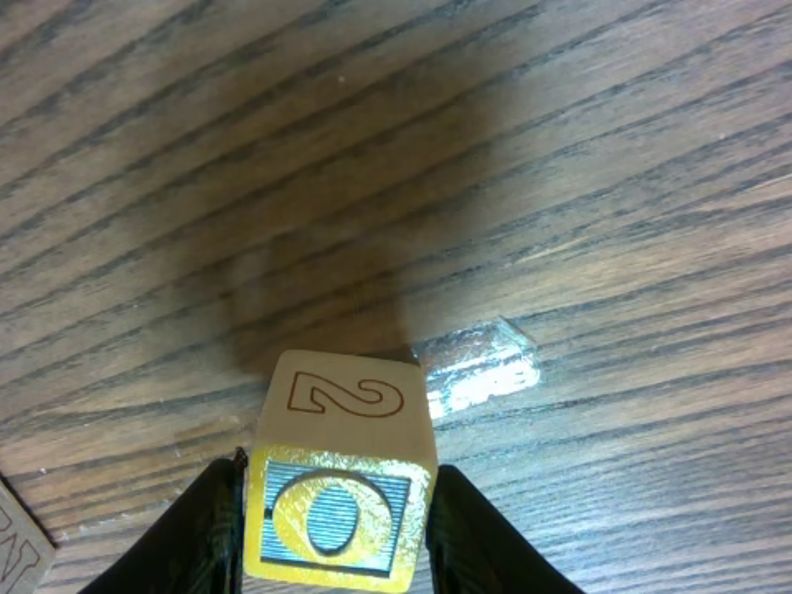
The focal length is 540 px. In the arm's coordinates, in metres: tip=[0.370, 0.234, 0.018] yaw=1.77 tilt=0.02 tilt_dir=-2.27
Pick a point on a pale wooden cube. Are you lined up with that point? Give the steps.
Pale wooden cube: at (344, 456)
Going straight down, the gripper lands at: (347, 491)
Error right in the picture ≈ -0.001 m
Error up in the picture ≈ 0.011 m
Picture right, in the arm's axes = (cos(yaw), sin(yaw)) = (cos(1.77), sin(1.77)) = (-0.198, 0.980)
Picture up, in the arm's axes = (-sin(yaw), cos(yaw)) = (-0.980, -0.198)
Move = error right × picture right + error up × picture up = -0.001 × (-0.198, 0.980) + 0.011 × (-0.980, -0.198) = (-0.011, -0.003) m
New position = tip + move = (0.370, 0.234) + (-0.011, -0.003) = (0.359, 0.231) m
Distance to move = √((-0.011)² + (-0.003)²) = 0.011 m
Lined up (within 0.02 m)? 0.011 < 0.02, so yes
